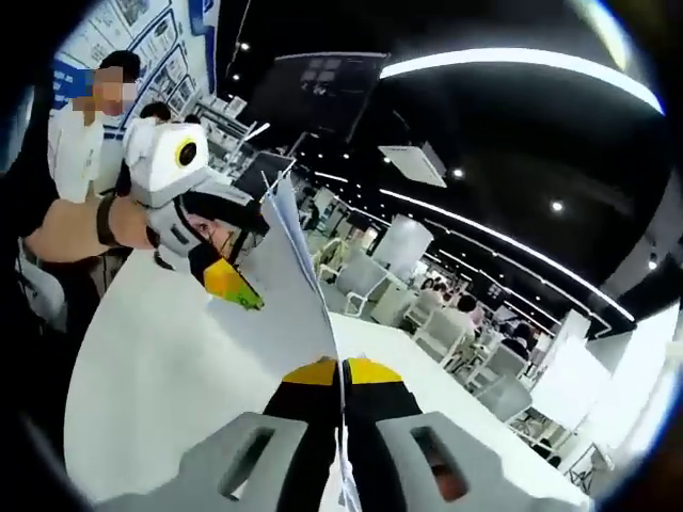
Could you estimate how far point (461, 83) is from the camera? No need to be exact. 149 cm
Could you estimate how far point (489, 192) is from the camera? No need to be exact. 296 cm
Could you estimate how far point (327, 188) is from the camera? No need to be exact. 548 cm
Could you estimate how far point (448, 160) is from the camera? No need to be exact. 299 cm
Could you estimate how far point (435, 349) is from the camera? No need to be exact. 199 cm
Could you estimate how far point (193, 269) is from the camera? No need to be exact. 16 cm
